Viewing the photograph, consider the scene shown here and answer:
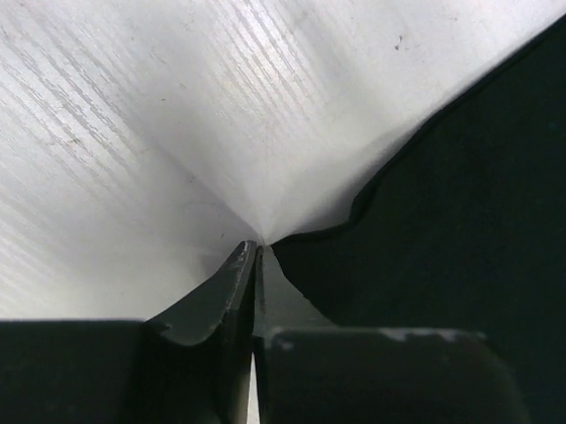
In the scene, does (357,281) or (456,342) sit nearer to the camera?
(456,342)

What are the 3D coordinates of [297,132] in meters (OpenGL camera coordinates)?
(0.005, 0.027, -0.135)

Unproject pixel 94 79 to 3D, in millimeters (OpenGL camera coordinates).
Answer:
(-56, 40, -114)

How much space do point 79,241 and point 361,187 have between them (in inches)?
4.06

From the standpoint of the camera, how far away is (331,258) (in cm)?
16.3

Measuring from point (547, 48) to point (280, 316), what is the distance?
0.140 metres

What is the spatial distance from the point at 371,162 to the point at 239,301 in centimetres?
8.1

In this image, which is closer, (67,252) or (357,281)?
(67,252)

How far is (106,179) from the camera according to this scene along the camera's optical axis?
4.99 inches

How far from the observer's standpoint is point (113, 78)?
11.5cm

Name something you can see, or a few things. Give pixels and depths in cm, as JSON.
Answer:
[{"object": "black cloth", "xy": [473, 214], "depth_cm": 17.1}]

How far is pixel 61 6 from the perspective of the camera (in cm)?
10.5

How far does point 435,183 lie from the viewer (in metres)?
0.157

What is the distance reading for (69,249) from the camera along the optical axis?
13.4 centimetres

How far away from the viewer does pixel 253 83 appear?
12.5 centimetres

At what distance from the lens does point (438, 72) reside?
138 mm

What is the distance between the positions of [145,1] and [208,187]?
6.0 centimetres

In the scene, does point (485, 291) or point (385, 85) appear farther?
point (485, 291)
